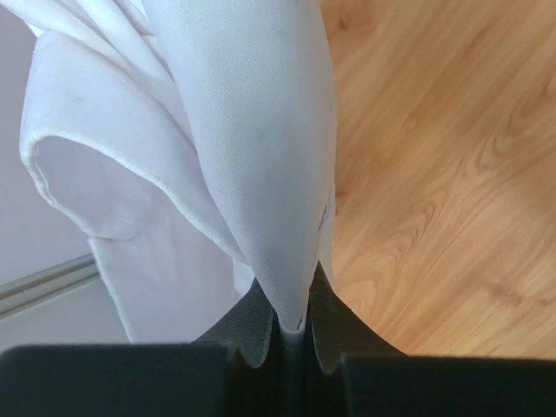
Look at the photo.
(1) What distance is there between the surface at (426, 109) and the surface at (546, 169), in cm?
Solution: 10.8 cm
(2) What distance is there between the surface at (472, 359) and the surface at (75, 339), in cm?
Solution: 67.3 cm
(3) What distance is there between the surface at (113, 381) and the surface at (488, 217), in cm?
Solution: 37.8 cm
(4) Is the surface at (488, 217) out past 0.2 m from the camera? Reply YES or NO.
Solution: YES
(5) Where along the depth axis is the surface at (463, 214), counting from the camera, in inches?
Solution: 14.3 in
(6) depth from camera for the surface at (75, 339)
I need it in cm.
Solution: 60.6 cm
